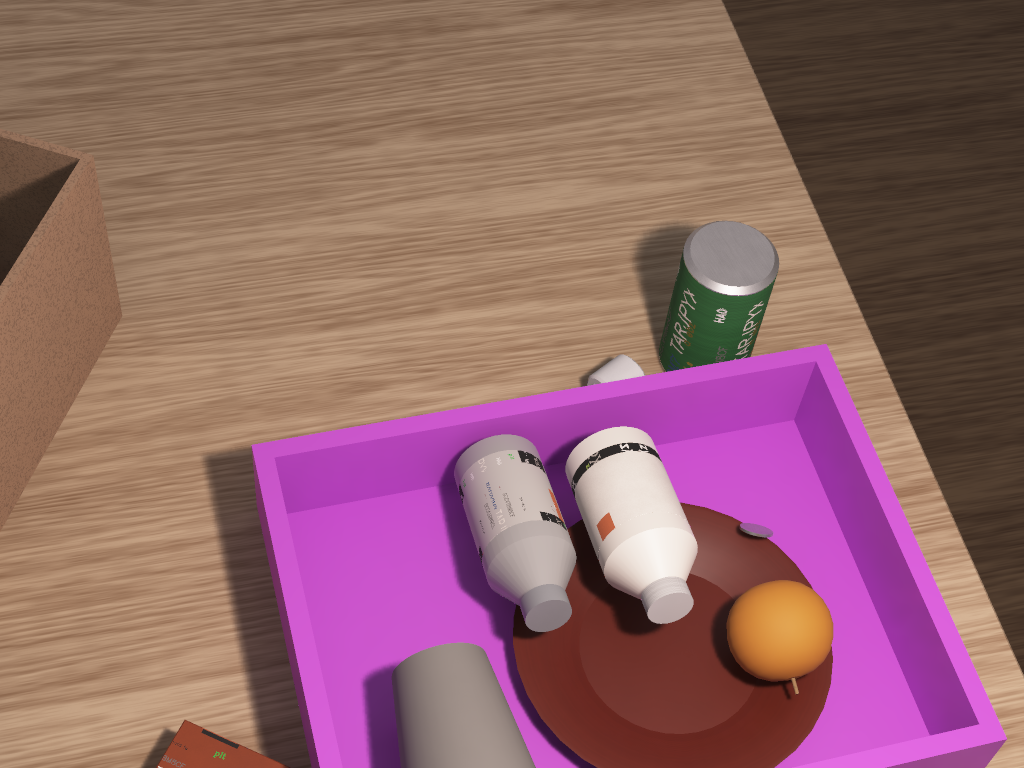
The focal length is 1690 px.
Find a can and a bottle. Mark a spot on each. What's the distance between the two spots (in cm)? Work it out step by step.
Can: at (718, 296), depth ~ 113.7 cm
Bottle: at (518, 527), depth ~ 105.9 cm
Offset in the image plane ~ 20.1 cm
Depth offset = 113.7 - 105.9 = 7.8 cm
Distance = sqrt(offset in the image plane**2 + depth offset**2) = sqrt(20.1**2 + 7.8**2) = 21.6 cm
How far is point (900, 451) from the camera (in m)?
1.214
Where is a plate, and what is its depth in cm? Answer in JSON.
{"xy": [668, 671], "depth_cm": 109.1}
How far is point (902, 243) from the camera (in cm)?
253.0
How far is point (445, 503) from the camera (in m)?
1.156
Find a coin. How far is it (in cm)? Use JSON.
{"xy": [756, 530], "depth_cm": 112.7}
